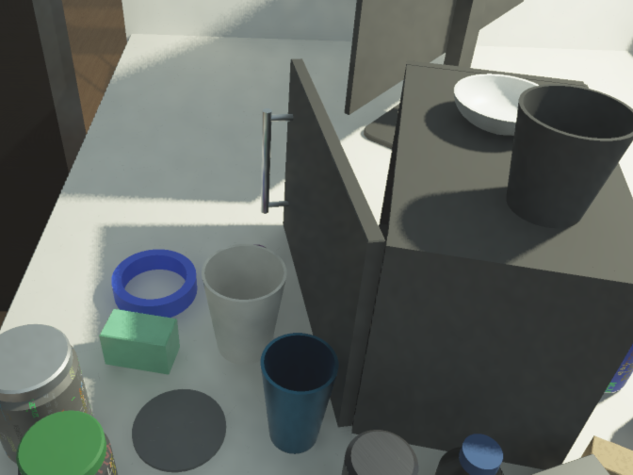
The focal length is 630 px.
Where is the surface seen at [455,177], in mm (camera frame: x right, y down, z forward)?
(119, -51, 548)

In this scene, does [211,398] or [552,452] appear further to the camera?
[211,398]

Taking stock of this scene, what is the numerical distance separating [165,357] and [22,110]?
3.380ft

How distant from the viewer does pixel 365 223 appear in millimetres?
489

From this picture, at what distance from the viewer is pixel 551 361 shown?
0.517 m

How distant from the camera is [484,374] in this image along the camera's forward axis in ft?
1.769

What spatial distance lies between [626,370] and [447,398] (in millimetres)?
221

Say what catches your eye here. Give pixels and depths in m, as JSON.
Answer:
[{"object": "cup", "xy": [297, 372], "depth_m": 0.601}, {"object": "block", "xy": [140, 341], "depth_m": 0.631}]

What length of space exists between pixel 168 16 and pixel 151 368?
91.3 centimetres

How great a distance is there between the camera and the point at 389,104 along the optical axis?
1167 millimetres

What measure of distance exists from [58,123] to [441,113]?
110.5cm

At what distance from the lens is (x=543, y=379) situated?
20.92 inches

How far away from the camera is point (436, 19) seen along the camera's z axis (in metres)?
0.914

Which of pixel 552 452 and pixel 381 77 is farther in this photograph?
pixel 381 77

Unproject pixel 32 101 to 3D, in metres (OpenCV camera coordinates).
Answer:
(-0.647, -0.310, 1.412)

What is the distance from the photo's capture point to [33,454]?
460mm

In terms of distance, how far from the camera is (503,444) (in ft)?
1.950

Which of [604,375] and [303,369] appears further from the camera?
[303,369]
